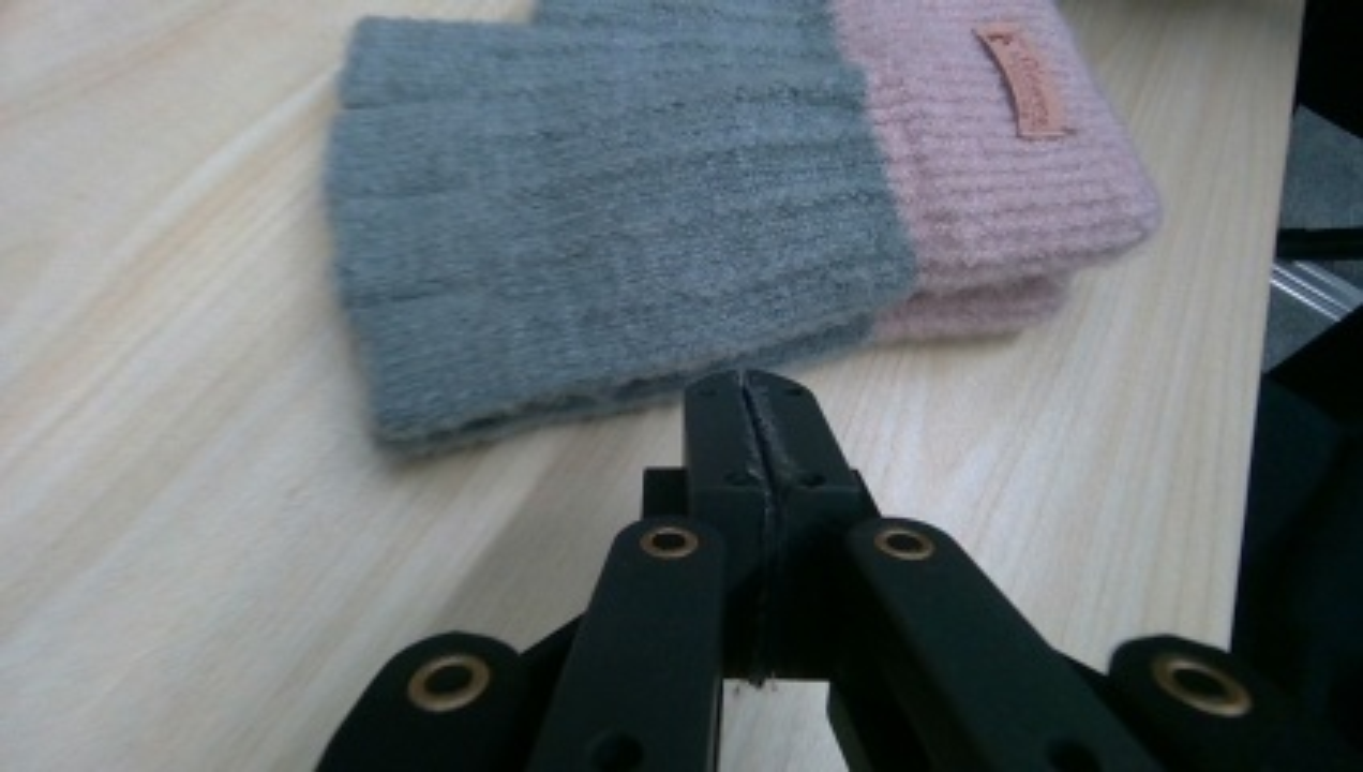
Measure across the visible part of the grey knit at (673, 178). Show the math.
Real size ≈ 15.6 cm
Edges: (335, 249), (1100, 90)
Size in pixels = √((1100 − 335)² + (249 − 90)²) = 781 px
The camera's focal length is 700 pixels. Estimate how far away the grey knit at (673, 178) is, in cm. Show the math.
Distance = focal length × real size ÷ size in pixels = 700 × 15.6 ÷ 781 = 14.0 cm
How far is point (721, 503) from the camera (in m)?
0.077
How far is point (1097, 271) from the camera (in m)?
0.179
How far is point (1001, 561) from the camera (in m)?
0.140
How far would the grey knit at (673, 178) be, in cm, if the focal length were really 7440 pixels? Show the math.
Distance = focal length × real size ÷ size in pixels = 7440 × 15.6 ÷ 781 = 148.6 cm
